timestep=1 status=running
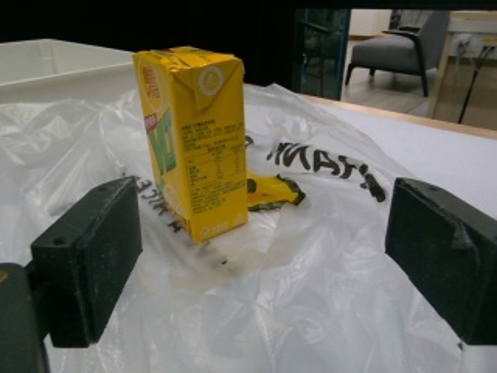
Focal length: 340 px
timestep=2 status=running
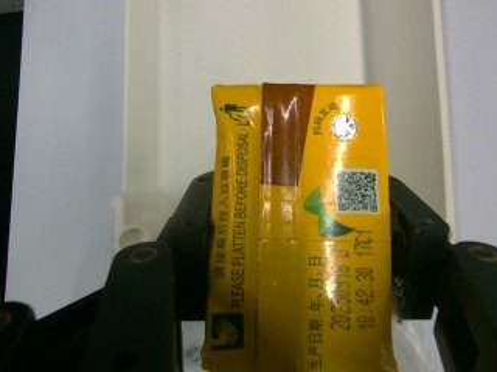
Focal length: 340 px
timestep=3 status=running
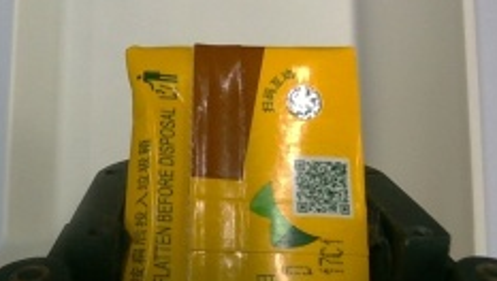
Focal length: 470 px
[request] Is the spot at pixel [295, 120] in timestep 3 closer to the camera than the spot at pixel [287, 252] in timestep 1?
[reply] Yep
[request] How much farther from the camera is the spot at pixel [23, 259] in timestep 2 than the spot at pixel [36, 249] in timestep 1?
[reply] 206 millimetres
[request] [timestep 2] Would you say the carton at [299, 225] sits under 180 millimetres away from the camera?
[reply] Yep
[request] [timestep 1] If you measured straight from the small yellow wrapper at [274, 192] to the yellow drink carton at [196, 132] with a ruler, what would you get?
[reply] Approx. 89 millimetres
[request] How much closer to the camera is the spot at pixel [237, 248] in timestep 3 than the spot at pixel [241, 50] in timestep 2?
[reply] 203 millimetres
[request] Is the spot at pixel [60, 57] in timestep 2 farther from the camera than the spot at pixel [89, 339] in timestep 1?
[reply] Yep
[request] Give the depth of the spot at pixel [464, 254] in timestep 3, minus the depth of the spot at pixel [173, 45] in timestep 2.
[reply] -94 millimetres
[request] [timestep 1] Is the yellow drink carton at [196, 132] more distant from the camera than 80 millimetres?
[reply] Yep
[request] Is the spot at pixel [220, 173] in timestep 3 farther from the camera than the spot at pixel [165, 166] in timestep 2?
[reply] Nope
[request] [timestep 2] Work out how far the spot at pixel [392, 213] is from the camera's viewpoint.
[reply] Approx. 82 millimetres
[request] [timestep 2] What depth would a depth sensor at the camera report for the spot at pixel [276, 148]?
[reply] Approx. 79 millimetres
